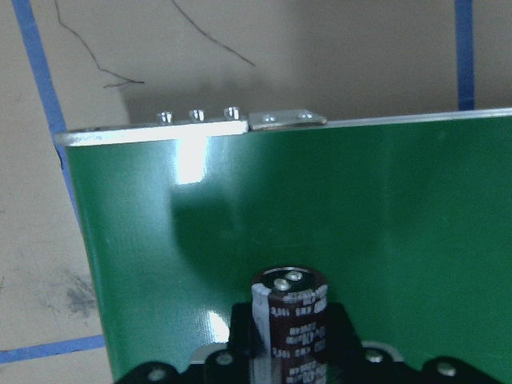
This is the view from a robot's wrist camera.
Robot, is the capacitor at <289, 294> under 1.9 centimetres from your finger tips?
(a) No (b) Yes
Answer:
a
